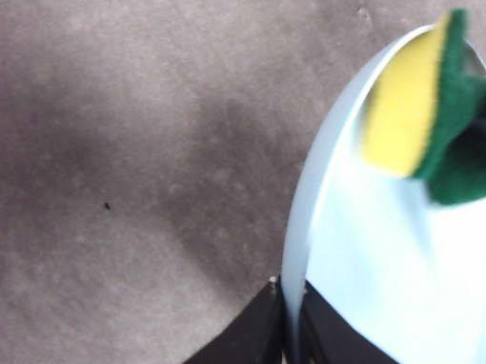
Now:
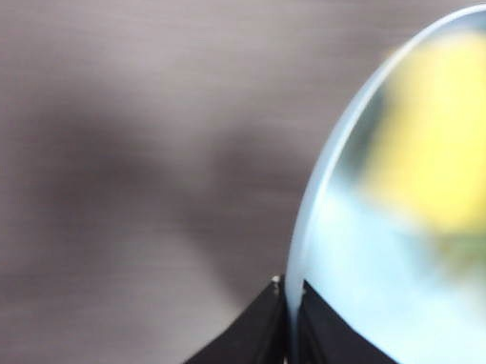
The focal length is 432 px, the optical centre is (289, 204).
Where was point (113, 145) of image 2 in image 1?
[17, 113]
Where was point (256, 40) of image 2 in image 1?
[183, 5]
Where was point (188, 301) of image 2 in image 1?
[103, 282]
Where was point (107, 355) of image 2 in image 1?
[10, 342]
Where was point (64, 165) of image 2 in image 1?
out of view
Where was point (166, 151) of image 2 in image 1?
[78, 121]
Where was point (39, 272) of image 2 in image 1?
out of view
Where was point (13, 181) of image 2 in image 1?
out of view
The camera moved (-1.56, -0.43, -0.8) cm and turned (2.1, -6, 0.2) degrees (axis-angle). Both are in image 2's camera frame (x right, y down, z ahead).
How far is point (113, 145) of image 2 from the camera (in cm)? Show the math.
Same point in image 1: (17, 113)
Lens distortion: small
With the camera's turn undone = (17, 113) rotated by (-2.1, 6, -0.2) degrees = (78, 135)
Disparity in x = 78 − 113 = -35 px
Pixels from centre = 78 − 289 = -211 px
Depth = (focal length × move right − pixels from centre × move ahead) / disparity = (432 × (-1.56) − (-211) × (-0.8)) / (-35) = (-673.92 − 168.8) / (-35) = -842.72 / (-35) = 24.1 cm
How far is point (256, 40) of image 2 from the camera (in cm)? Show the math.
Same point in image 1: (183, 5)
Lens distortion: small
With the camera's turn undone = (183, 5) rotated by (-2.1, 6, -0.2) degrees = (231, 28)
Disparity in x = 231 − 256 = -25 px
Pixels from centre = 231 − 289 = -58 px
Depth = (focal length × move right − pixels from centre × move ahead) / disparity = (432 × (-1.56) − (-58) × (-0.8)) / (-25) = (-673.92 − 46.4) / (-25) = -720.32 / (-25) = 28.8 cm
